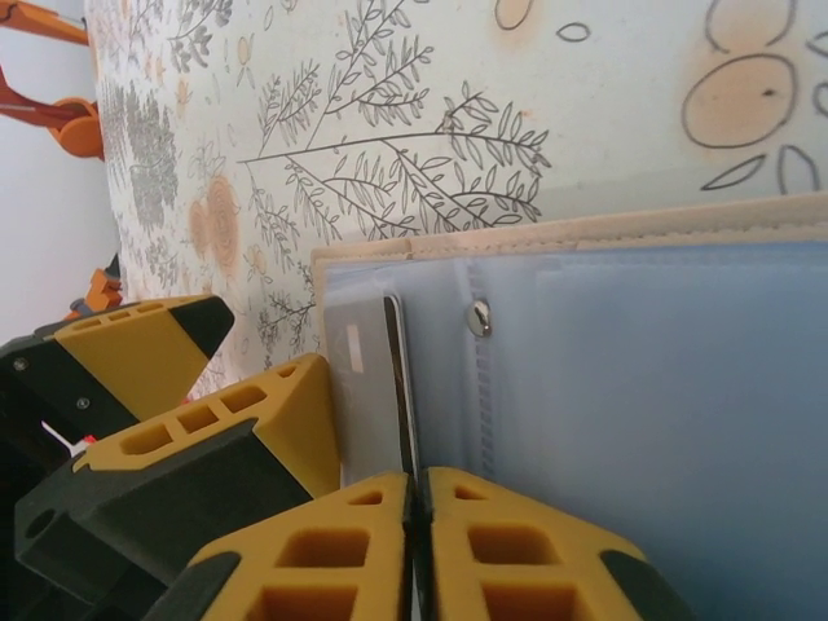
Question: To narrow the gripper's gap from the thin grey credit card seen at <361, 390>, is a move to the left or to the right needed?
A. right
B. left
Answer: B. left

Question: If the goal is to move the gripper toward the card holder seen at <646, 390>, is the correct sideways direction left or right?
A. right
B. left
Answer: A. right

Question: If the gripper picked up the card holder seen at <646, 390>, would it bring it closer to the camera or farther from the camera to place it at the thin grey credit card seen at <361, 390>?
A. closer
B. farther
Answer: B. farther

